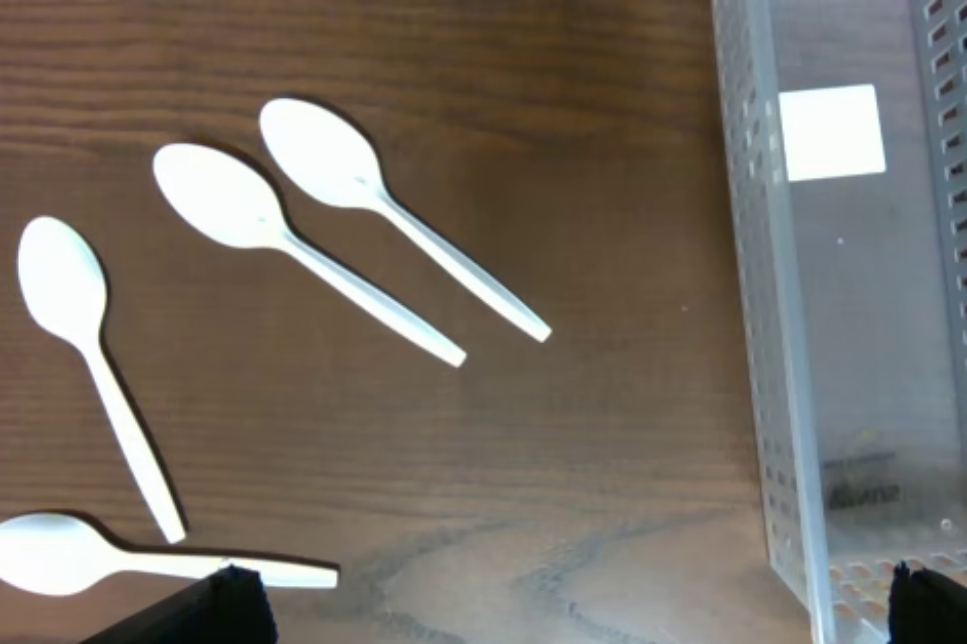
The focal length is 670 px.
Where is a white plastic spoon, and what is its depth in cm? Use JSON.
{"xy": [218, 191], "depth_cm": 31.5}
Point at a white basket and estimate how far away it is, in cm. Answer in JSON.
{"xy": [947, 419], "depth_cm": 33.1}
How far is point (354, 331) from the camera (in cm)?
32.1
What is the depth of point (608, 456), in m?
0.325
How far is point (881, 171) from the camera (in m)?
0.332
